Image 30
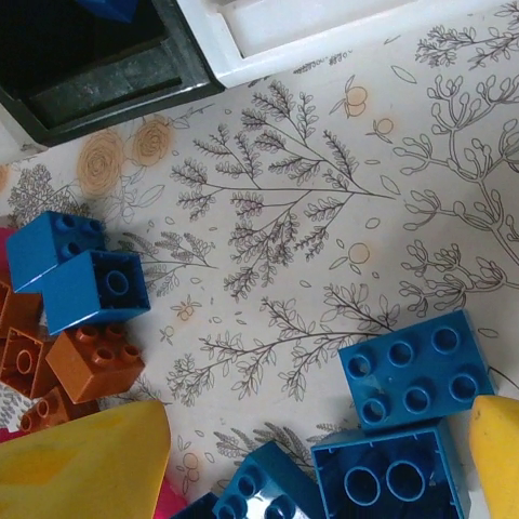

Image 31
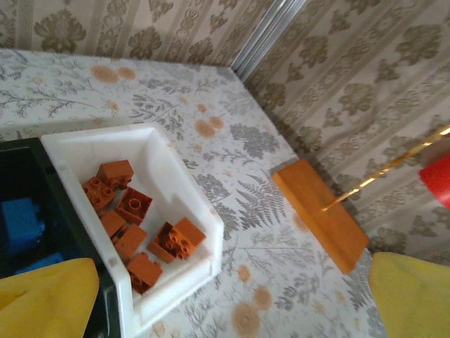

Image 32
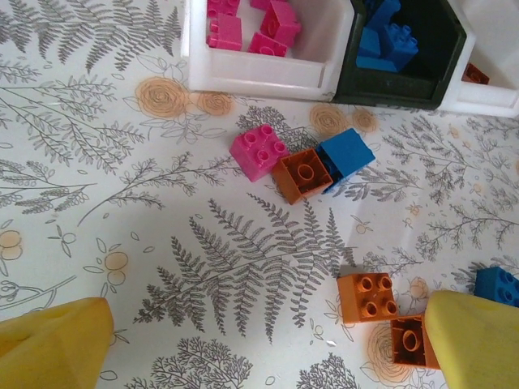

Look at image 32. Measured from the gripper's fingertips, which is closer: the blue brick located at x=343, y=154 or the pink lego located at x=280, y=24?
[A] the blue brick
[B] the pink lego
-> A
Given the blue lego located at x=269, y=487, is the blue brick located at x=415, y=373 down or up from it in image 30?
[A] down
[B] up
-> B
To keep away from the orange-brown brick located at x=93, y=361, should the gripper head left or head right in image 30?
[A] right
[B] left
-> A
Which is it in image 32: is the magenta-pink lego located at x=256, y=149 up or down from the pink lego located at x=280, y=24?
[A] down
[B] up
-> A
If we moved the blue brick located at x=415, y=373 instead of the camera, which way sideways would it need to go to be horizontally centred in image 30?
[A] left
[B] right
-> A
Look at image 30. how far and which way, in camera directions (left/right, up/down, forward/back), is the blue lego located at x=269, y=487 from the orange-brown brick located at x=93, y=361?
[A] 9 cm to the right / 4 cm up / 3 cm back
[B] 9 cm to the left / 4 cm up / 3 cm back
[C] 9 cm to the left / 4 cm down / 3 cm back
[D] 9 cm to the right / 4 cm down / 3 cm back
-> D
